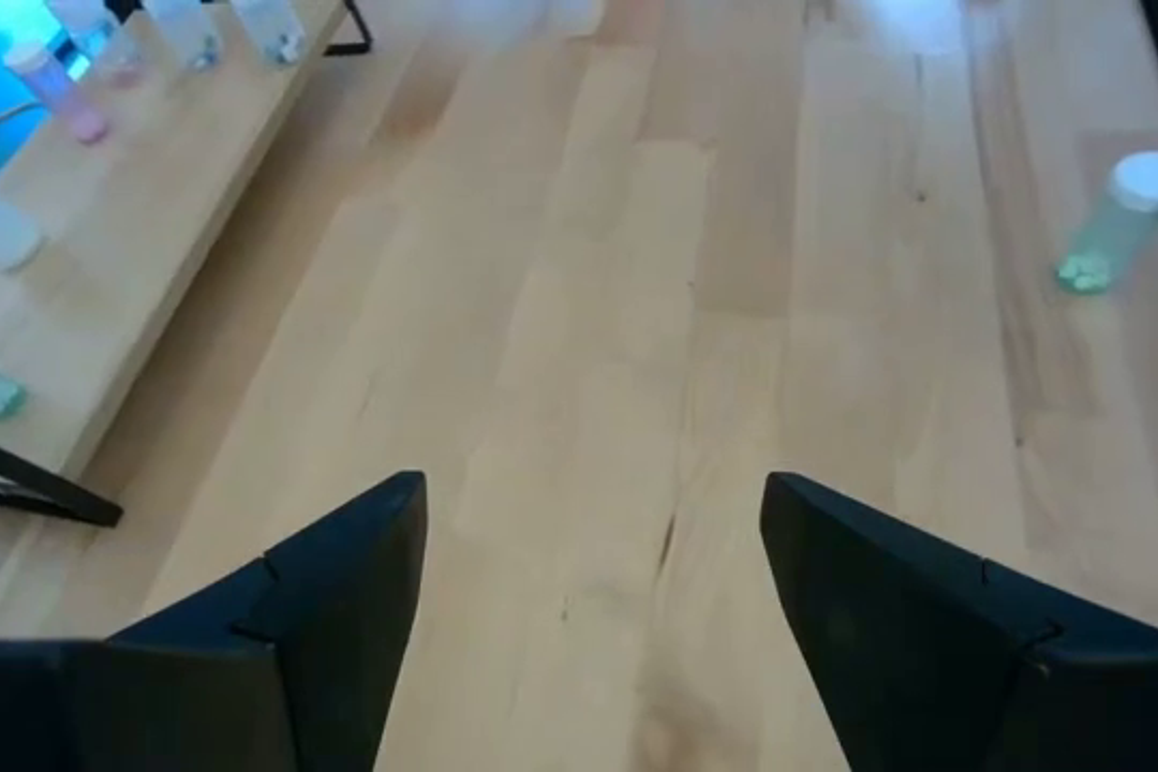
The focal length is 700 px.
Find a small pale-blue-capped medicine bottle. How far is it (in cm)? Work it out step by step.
Location: (1154, 181)
Edges: (1100, 203), (1148, 244)
Apparent span = sqrt((1148 - 1100)**2 + (244 - 203)**2) = 63 px
Actual span ~ 2.7 cm
Depth = focal length * actual span / apparent span = 700 * 2.7 / 63 = 30.0 cm
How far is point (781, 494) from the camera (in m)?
0.099
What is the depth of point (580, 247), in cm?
39.8
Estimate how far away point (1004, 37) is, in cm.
42.4
